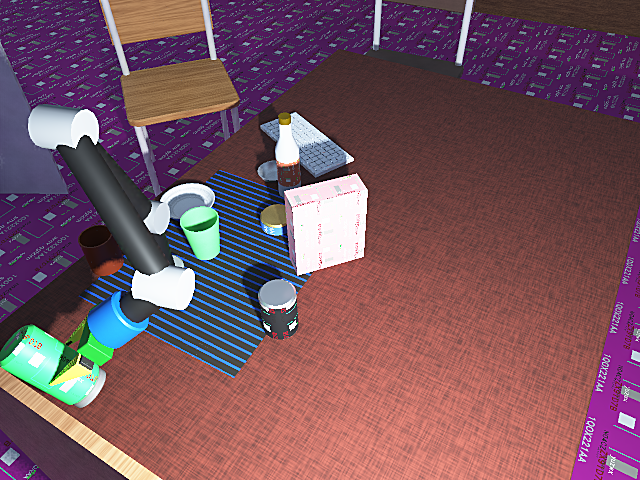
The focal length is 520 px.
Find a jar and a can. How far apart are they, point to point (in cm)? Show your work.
Jar: at (46, 363), depth ≈ 82.2 cm
Can: at (278, 309), depth ≈ 99.4 cm
Difference in the image plane ≈ 35.5 cm
Depth difference = 99.4 - 82.2 = 17.2 cm
Total distance = √(difference in the image plane² + depth difference²) = √(35.5² + 17.2²) = 39.4 cm
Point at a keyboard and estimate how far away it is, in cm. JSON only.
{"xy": [311, 146], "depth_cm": 151.9}
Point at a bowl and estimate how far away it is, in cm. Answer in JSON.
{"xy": [187, 198], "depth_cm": 138.2}
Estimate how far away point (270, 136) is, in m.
1.58
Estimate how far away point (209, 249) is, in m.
1.20
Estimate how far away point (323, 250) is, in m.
1.16
